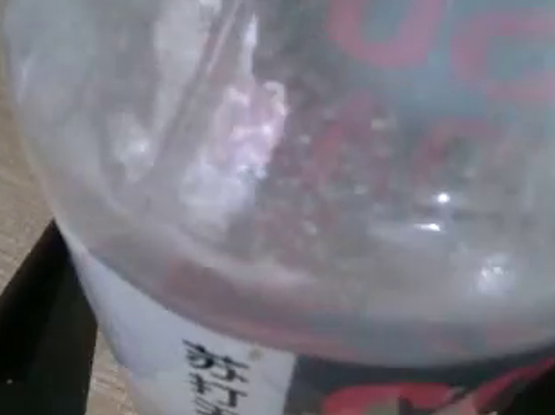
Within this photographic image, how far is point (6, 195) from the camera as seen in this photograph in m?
0.192

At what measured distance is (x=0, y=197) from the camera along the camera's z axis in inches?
7.52

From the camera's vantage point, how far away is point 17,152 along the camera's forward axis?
200 mm

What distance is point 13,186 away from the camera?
194 millimetres
